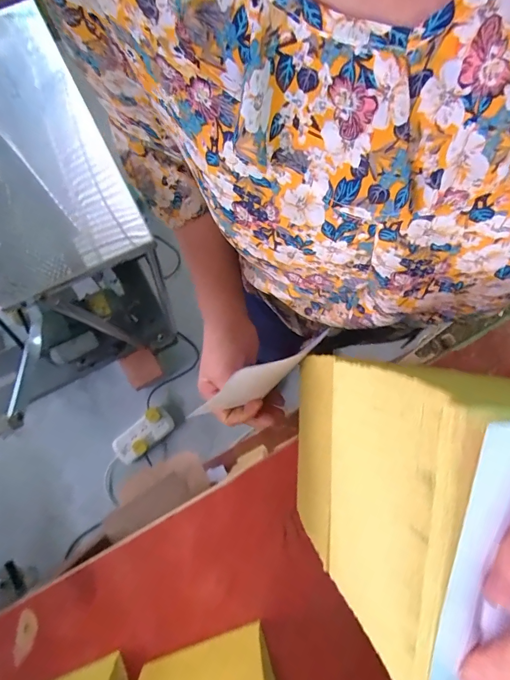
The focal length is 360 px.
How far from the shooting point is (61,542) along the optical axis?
119.3 centimetres

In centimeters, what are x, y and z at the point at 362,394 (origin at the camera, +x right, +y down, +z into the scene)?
(7.5, 3.8, 25.4)

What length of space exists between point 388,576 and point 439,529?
2.35 inches

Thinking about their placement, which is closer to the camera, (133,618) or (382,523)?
(382,523)

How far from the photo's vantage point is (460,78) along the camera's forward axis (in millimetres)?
143

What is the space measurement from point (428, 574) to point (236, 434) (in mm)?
1213

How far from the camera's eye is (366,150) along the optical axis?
0.556 ft

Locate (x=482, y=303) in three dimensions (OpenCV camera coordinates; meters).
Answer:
(0.161, -0.026, 0.258)

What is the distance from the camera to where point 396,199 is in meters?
0.180

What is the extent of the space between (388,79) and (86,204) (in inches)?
104.95

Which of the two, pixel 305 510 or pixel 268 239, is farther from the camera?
pixel 305 510

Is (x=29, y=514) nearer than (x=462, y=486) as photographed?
No

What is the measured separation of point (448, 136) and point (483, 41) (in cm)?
3.4

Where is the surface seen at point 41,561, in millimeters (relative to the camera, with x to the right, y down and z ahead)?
(-673, 700, 1148)

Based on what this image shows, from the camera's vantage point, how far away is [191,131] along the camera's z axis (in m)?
0.216

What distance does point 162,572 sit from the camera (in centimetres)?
36.4

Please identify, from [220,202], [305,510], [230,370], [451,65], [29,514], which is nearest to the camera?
[451,65]

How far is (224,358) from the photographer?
38.5 centimetres

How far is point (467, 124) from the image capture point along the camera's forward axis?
0.147 m

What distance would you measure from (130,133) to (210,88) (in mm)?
195

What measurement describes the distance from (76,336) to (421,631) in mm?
983

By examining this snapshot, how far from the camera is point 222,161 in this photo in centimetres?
21.4

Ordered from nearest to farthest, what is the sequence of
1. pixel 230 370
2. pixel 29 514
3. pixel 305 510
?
pixel 305 510 < pixel 230 370 < pixel 29 514
